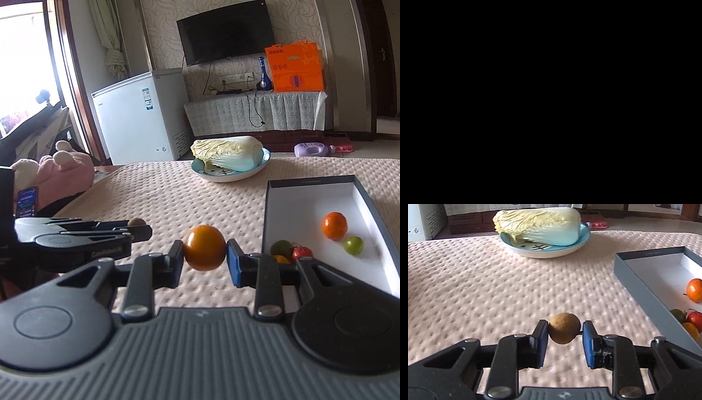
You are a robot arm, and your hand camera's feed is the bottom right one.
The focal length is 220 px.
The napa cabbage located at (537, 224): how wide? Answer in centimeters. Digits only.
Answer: 7.6
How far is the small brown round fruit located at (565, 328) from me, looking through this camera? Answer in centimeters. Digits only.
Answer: 14.4
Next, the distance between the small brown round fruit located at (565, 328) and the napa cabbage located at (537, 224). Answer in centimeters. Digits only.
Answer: 35.0
